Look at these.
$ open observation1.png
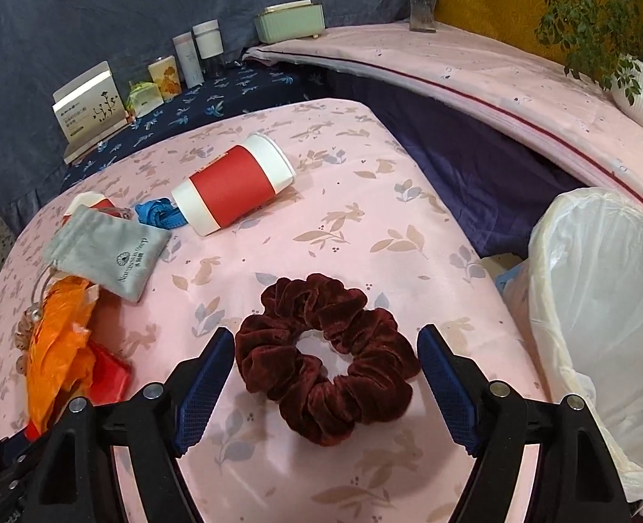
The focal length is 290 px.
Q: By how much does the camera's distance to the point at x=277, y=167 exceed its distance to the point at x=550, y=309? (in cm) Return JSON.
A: {"result_cm": 8.4}
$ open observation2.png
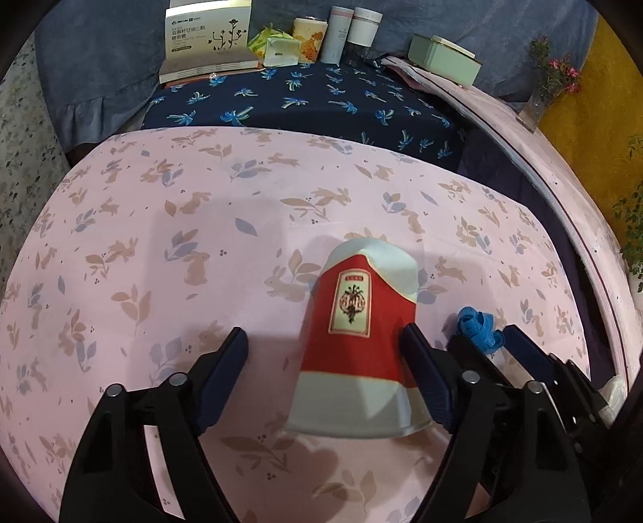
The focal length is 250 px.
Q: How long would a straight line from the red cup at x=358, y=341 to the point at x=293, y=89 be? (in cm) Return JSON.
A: {"result_cm": 43.9}
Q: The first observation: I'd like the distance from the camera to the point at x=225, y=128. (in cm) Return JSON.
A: {"result_cm": 34.2}
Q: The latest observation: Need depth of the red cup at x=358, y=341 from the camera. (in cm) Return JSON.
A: {"result_cm": 9.9}
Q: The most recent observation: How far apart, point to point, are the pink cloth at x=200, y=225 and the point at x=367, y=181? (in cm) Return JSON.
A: {"result_cm": 13.6}
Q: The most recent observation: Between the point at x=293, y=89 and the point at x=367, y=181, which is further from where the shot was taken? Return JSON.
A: {"result": "point at x=293, y=89"}
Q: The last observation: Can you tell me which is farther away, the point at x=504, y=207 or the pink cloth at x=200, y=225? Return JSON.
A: {"result": "point at x=504, y=207"}
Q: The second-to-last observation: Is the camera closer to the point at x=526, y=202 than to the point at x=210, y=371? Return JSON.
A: {"result": false}
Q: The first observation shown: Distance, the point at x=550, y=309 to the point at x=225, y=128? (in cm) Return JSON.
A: {"result_cm": 39.1}
